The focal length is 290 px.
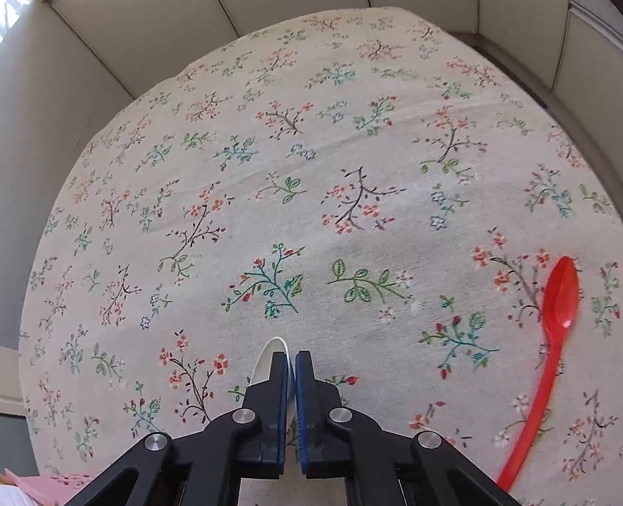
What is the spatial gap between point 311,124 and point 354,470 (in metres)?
0.23

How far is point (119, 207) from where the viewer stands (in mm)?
246

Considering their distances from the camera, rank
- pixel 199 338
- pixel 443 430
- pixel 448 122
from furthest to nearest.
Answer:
pixel 448 122, pixel 199 338, pixel 443 430

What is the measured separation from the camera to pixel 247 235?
0.612 feet

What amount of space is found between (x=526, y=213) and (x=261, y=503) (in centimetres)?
23.7

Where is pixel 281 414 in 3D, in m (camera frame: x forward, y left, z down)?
(0.078, 0.009, 0.050)

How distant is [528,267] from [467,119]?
0.13 meters

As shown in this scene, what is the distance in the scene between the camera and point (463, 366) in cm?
12.2

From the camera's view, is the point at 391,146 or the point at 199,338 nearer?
the point at 199,338

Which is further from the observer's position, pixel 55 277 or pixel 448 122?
pixel 55 277

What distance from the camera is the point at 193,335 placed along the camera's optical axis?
16.2 cm

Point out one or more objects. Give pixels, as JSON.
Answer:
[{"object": "pink perforated basket", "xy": [56, 482]}, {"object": "small white plastic spoon", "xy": [265, 362]}]

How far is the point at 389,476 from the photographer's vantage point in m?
0.05

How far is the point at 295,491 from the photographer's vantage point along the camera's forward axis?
0.366 ft

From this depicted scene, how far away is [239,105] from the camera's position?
0.853 feet

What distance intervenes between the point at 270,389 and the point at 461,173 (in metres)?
0.17

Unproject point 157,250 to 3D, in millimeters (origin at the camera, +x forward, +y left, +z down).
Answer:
(204, 122, -4)

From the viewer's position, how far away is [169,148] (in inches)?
10.30
